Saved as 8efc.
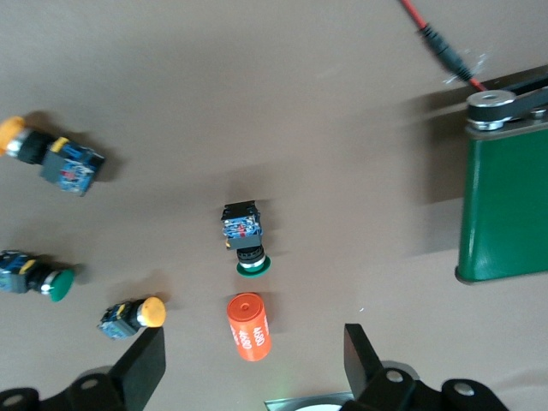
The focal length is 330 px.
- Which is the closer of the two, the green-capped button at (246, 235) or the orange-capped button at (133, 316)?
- the green-capped button
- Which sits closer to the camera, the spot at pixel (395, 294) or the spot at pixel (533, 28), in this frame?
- the spot at pixel (533, 28)
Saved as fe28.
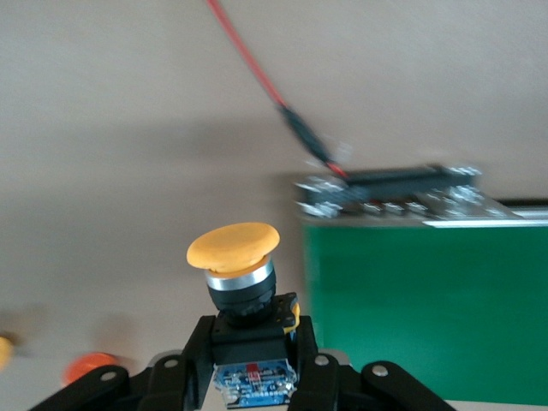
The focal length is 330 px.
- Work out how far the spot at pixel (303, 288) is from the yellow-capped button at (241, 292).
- about 19.5 cm
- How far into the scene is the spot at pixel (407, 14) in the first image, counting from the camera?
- about 25.1 cm
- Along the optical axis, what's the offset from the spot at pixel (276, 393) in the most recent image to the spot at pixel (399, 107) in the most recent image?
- about 10.8 cm
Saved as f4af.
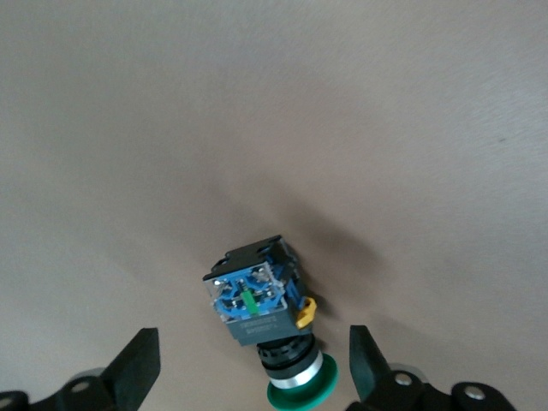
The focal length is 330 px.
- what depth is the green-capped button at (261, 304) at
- about 14.8 cm
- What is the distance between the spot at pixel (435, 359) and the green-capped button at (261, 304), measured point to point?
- about 9.6 cm
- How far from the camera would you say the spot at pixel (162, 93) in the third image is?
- about 15.0 cm
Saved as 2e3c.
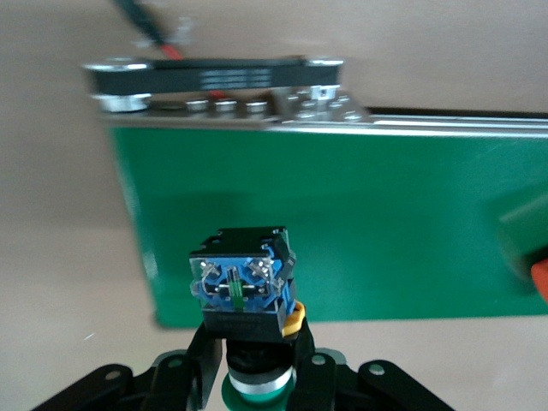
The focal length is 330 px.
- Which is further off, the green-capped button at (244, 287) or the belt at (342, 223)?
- the belt
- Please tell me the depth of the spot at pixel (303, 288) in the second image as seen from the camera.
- about 31.4 cm
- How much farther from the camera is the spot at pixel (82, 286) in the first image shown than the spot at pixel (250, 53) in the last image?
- 21.0 cm
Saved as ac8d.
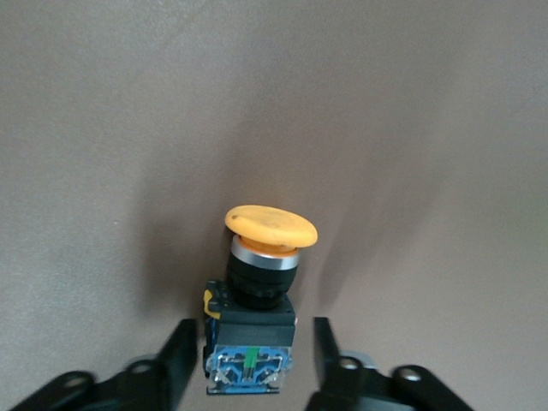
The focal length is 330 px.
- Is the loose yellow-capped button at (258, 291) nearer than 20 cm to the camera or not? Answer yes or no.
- yes
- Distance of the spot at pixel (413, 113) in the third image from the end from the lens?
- about 13.1 cm
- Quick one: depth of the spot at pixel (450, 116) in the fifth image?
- about 16.8 cm
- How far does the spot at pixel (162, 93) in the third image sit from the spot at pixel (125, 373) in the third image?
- about 11.6 cm
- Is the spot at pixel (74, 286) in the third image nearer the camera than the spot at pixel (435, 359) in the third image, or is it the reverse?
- the spot at pixel (435, 359) in the third image
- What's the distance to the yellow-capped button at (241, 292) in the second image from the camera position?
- about 12.8 cm
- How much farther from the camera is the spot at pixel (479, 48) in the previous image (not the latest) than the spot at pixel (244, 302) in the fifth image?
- 8.0 cm
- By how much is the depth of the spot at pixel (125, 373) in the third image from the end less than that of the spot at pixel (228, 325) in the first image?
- 34.2 cm
